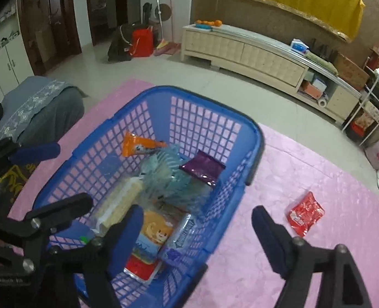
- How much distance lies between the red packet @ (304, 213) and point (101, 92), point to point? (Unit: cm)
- 127.9 centimetres.
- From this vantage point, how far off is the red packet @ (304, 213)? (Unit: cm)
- 21.1 centimetres.
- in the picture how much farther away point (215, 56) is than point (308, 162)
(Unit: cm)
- 86.3 centimetres.
